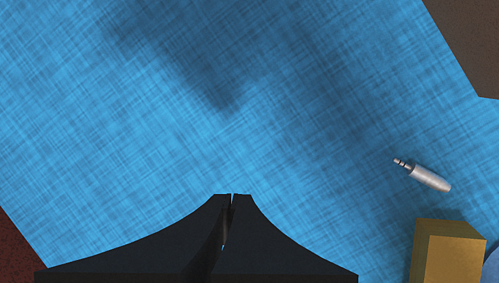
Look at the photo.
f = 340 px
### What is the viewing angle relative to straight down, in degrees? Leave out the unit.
14

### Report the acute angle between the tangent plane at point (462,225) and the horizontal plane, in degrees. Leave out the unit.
90

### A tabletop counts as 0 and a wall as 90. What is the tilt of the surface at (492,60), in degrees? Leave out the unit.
90

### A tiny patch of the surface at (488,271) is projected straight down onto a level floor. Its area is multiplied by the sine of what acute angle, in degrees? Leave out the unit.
90

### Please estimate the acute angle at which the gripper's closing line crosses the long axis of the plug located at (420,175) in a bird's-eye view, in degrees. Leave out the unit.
28

